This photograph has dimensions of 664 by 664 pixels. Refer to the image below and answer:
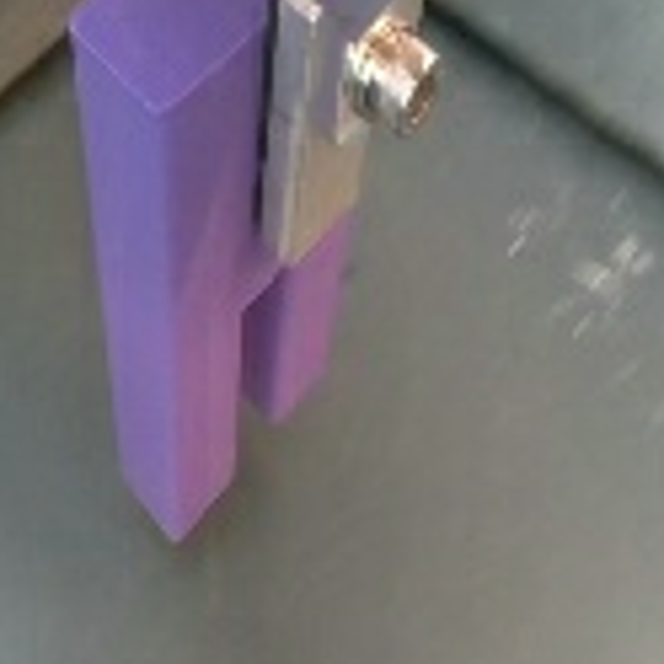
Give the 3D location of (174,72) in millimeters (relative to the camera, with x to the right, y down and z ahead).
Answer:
(-23, -29, 122)

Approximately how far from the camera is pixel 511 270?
27.4cm

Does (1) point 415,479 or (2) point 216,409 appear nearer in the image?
(2) point 216,409

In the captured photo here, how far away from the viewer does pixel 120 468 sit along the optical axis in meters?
0.221

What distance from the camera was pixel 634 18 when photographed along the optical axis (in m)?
0.297

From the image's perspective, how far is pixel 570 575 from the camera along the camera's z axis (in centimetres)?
23.0

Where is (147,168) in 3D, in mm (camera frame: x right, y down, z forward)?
(-29, -19, 127)

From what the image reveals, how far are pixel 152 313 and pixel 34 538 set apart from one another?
3.32 inches

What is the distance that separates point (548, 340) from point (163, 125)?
170mm

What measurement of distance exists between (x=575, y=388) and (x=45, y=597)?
156mm

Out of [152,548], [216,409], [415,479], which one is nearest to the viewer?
[216,409]

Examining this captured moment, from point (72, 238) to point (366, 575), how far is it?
11.7cm

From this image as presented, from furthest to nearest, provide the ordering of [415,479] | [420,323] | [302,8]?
[420,323] → [415,479] → [302,8]

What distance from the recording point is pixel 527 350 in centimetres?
26.1

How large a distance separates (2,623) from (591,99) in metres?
0.228

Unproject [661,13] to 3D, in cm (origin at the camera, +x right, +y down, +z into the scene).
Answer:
(10.6, -7.9, 29.4)

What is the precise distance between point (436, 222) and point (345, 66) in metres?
0.155

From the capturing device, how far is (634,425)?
254mm

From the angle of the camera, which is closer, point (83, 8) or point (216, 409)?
point (83, 8)

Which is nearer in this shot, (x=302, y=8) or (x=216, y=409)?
(x=302, y=8)

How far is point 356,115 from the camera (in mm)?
131

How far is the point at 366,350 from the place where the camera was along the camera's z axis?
251mm

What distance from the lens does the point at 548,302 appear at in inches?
10.63
